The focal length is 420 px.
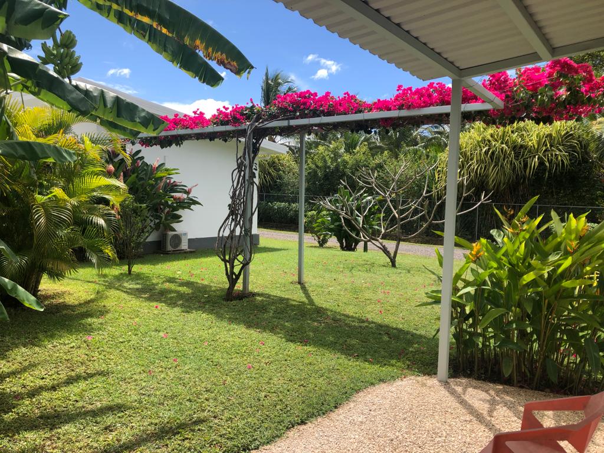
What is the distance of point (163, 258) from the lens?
418 inches

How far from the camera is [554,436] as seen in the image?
1.54 meters

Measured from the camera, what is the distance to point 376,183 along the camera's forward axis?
1132 cm

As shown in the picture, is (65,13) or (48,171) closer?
(65,13)

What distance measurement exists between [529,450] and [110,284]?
713 cm

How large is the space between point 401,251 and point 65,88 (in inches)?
486

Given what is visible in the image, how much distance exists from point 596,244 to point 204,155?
36.2 feet

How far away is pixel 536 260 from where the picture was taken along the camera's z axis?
3.56m

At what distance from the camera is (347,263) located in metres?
10.5

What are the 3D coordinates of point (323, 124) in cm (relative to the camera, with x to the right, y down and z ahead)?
(34, -160, 669)

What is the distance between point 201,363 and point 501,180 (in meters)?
14.8

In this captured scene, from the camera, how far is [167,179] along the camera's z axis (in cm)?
1159

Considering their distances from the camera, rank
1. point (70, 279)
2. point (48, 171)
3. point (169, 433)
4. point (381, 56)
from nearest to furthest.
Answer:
point (169, 433), point (381, 56), point (48, 171), point (70, 279)

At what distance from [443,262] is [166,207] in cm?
898

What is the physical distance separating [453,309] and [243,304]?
134 inches

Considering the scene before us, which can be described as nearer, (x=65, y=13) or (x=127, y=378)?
(x=65, y=13)

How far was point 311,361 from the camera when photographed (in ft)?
14.0

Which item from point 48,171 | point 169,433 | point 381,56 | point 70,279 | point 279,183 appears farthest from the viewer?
point 279,183

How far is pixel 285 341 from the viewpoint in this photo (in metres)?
4.89

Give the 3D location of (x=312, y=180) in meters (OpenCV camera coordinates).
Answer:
(0.58, -2.58, 23.66)

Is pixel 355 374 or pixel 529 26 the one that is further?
pixel 355 374

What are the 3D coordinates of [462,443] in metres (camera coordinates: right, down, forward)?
(1.05, 1.43, 2.79)

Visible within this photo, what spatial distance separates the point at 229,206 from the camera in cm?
657
